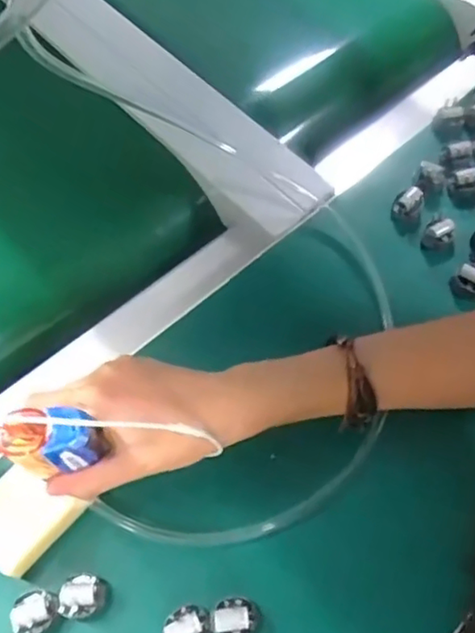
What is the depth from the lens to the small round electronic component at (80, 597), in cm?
38.7
